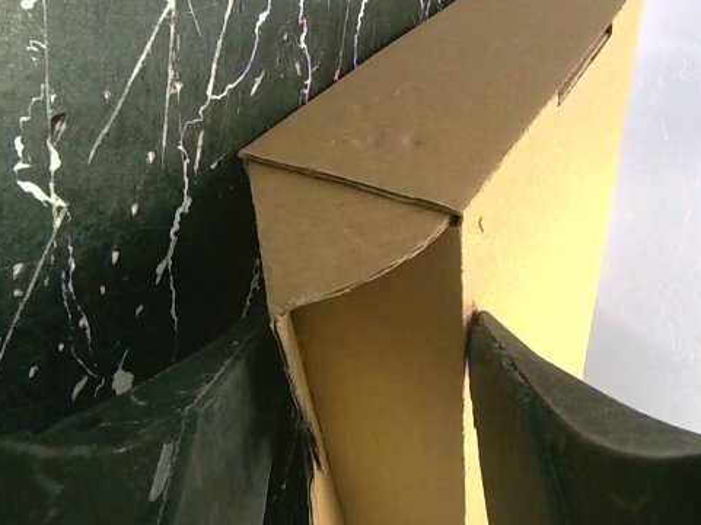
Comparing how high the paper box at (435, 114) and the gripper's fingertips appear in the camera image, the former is higher.
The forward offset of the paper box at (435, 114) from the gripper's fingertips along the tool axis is 3.7 centimeters.
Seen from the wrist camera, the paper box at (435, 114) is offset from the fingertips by 1.5 centimeters to the right.
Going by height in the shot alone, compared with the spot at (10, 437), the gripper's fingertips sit higher.
